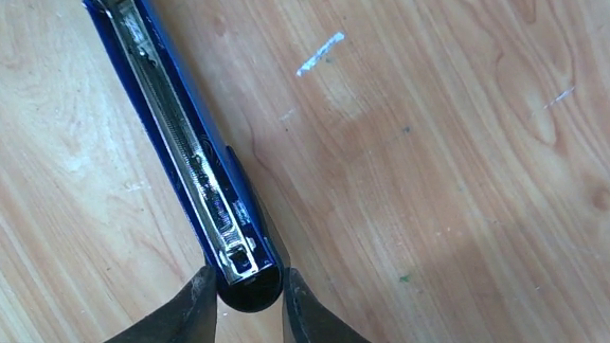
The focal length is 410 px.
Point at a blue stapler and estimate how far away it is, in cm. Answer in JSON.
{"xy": [241, 245], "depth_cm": 15.3}
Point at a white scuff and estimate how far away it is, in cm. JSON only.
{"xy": [338, 36], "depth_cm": 18.1}
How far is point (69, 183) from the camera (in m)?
0.202
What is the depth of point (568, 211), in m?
0.177
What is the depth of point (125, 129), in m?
0.196
